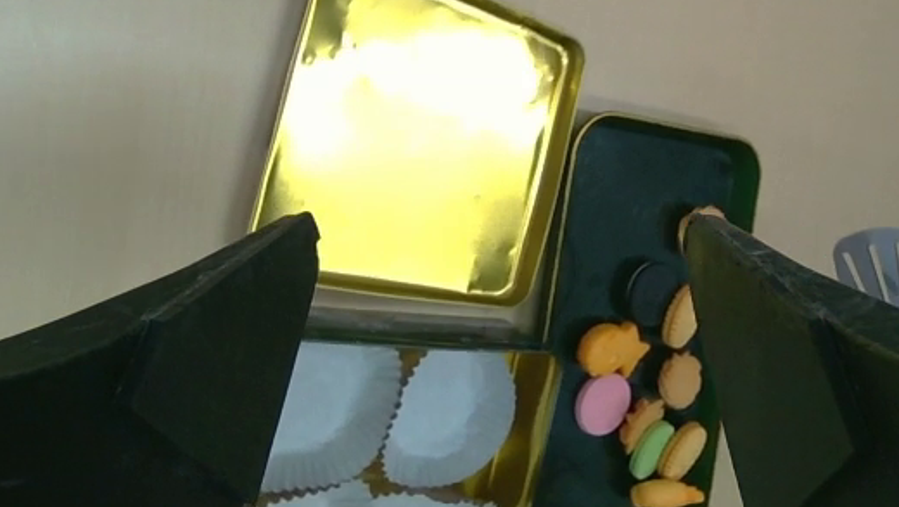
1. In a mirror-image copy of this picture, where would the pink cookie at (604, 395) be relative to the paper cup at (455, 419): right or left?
Left
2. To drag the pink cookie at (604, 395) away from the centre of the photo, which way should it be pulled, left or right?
Right
